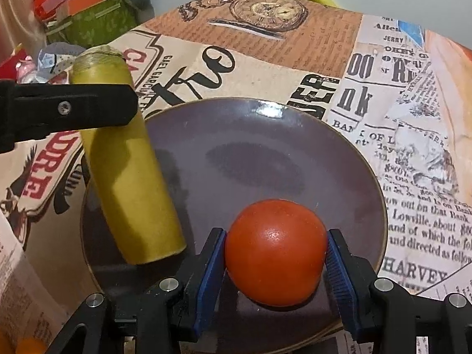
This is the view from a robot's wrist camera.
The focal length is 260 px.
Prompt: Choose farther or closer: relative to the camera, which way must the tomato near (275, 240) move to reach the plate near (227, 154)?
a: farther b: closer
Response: a: farther

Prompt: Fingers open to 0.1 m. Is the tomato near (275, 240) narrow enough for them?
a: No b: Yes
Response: b: Yes

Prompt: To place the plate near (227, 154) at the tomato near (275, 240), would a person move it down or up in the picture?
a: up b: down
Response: b: down

